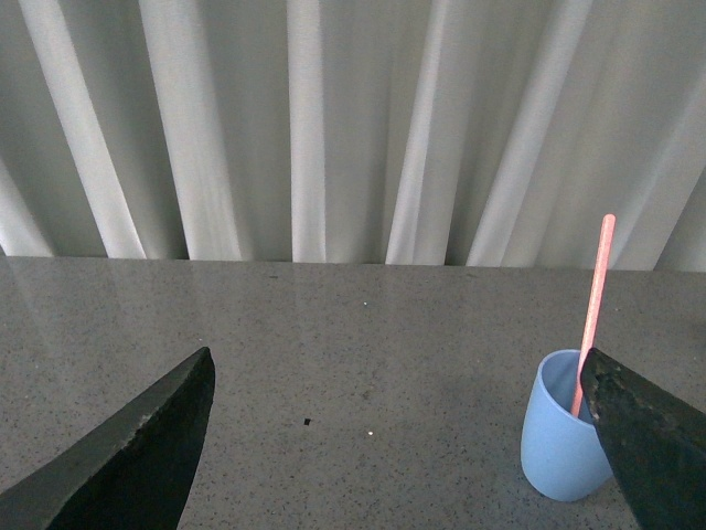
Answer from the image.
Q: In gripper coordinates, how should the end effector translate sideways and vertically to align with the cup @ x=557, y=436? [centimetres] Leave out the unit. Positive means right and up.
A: (13.3, -18.0)
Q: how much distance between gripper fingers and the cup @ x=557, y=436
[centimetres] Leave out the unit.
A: 25.7
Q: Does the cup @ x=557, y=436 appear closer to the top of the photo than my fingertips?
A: no
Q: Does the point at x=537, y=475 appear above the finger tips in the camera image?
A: no
